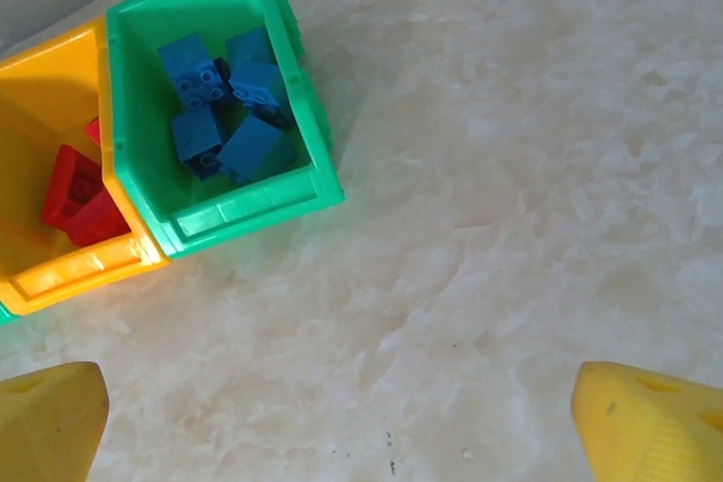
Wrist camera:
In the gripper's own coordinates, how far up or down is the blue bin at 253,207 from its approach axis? Down by 5.5 cm.
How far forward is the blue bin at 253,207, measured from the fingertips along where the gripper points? 19.5 cm.
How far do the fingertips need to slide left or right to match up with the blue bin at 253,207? Left by 5.1 cm.
